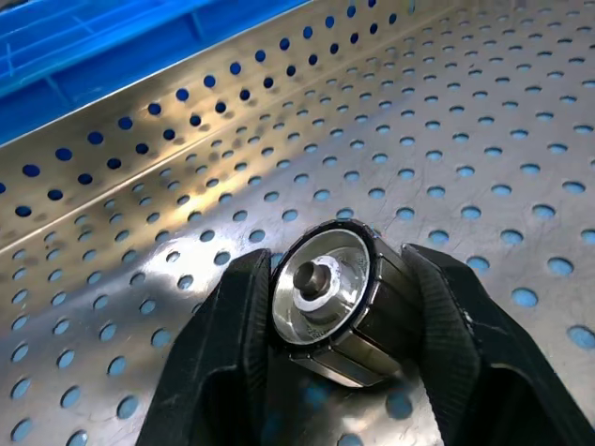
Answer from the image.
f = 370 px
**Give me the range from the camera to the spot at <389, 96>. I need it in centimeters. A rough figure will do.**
roughly 19 centimeters

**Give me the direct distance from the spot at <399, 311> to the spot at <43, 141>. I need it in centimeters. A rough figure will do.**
roughly 16 centimeters

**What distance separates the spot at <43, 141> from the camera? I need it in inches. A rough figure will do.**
roughly 6 inches

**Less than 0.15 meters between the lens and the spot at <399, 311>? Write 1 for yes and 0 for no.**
1

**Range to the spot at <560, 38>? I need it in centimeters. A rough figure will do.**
roughly 19 centimeters

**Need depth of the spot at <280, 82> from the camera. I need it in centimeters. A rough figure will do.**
roughly 20 centimeters

